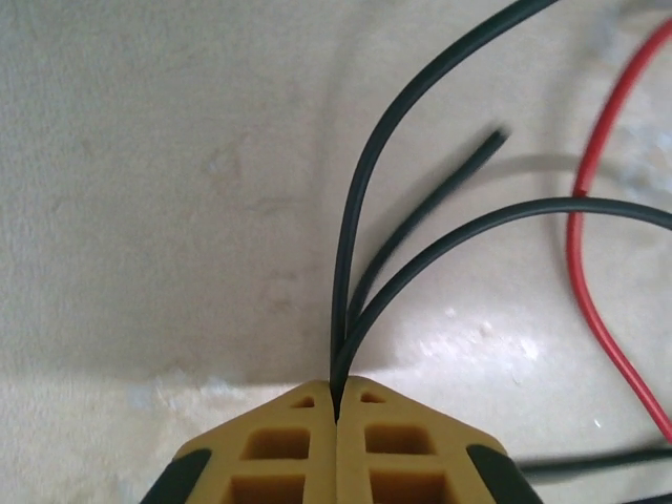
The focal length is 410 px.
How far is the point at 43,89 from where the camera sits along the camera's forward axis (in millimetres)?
81

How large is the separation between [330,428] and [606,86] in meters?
0.090

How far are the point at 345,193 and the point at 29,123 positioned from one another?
0.217 feet

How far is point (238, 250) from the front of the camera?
9.2 cm

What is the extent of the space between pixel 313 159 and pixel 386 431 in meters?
0.055

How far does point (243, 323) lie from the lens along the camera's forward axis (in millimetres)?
98

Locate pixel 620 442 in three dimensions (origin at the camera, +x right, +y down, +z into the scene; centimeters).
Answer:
(8.2, 5.5, 11.5)

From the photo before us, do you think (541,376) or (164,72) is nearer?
(164,72)

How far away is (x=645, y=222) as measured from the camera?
92mm

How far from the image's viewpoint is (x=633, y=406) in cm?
11.2

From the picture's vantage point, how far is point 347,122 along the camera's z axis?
3.38 inches

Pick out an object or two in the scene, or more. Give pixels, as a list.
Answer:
- red cable (575, 242)

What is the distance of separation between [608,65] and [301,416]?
0.312ft

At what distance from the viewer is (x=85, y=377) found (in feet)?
0.325

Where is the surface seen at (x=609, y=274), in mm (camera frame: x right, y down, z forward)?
(68, 6, 100)

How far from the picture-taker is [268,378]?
0.102 metres

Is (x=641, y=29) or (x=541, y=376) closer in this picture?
(x=641, y=29)
